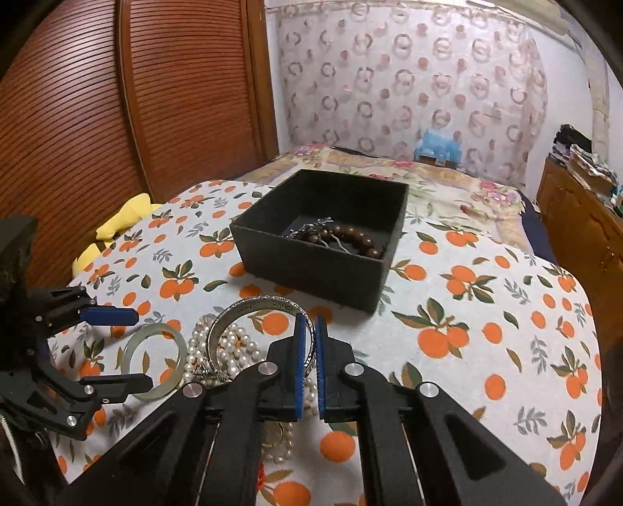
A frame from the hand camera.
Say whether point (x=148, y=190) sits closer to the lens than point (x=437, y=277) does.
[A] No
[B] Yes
A
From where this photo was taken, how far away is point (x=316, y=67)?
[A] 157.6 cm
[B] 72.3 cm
A
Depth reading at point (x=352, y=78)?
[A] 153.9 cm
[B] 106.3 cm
A
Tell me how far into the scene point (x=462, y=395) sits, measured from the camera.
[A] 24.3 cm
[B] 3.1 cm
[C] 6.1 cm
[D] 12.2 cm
D
